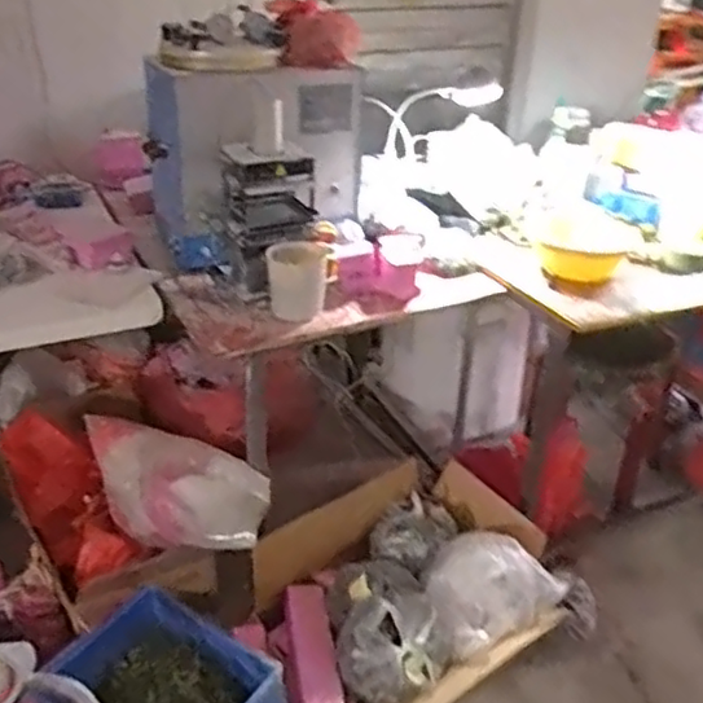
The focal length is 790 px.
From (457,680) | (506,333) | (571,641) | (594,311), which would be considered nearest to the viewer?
(457,680)

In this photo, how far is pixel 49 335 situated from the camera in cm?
143.6

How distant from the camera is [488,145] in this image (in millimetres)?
2035

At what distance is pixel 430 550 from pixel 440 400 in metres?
0.709

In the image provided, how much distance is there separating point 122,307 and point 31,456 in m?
0.509

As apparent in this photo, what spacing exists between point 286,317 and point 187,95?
0.473 meters

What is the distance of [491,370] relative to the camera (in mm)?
2243

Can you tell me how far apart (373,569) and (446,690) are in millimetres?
292

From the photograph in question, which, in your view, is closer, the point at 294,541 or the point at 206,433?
the point at 294,541

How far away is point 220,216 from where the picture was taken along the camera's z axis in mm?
1557

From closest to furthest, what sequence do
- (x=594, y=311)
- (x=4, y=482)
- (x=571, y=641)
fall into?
(x=594, y=311) < (x=571, y=641) < (x=4, y=482)

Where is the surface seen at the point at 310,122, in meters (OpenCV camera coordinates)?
(-0.086, -0.473, 1.598)

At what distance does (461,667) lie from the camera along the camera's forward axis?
141.3cm

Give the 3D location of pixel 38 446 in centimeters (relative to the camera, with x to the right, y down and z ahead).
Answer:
(-69.3, 20.7, 176.5)

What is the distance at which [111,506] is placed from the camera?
1.668m

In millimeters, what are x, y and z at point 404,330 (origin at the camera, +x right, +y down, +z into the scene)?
(153, -61, 2271)

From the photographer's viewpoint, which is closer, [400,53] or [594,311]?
[594,311]

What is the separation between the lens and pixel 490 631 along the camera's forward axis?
147.7 centimetres

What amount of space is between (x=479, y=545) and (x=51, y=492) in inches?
35.73

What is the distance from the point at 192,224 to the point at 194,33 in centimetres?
37.4

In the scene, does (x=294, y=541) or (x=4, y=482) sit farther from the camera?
(x=4, y=482)

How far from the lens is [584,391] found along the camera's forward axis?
2443 mm

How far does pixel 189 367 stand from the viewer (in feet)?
7.370
